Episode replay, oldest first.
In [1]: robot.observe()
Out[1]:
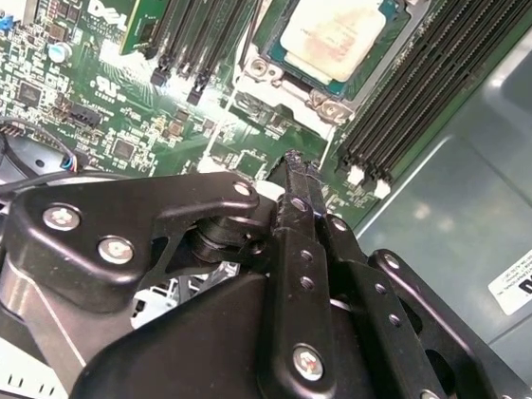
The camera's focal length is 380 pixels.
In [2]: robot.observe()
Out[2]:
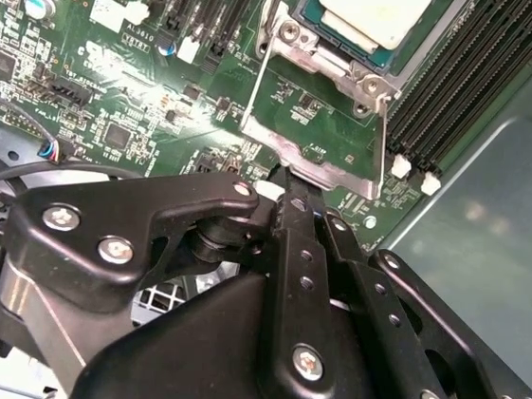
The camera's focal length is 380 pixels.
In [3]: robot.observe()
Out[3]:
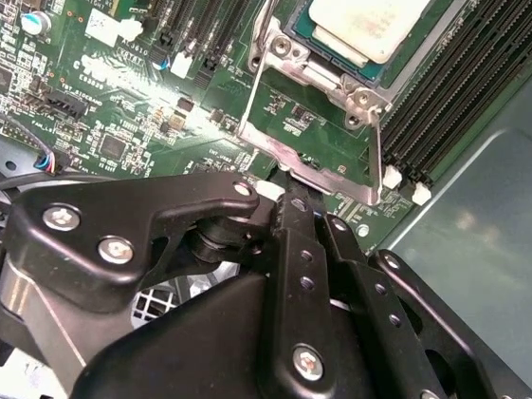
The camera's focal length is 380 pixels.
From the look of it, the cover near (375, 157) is 188 millimetres from the camera.
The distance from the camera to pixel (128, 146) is 195 millimetres.
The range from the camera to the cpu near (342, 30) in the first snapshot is 188 millimetres.
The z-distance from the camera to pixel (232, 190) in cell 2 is 113 millimetres.
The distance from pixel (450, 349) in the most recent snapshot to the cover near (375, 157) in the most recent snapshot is 110 millimetres.
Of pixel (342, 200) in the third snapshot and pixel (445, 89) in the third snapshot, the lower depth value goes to pixel (445, 89) in the third snapshot.
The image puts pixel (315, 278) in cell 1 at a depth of 86 millimetres.
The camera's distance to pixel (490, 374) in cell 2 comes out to 86 millimetres.
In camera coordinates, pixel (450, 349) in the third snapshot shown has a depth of 96 millimetres.
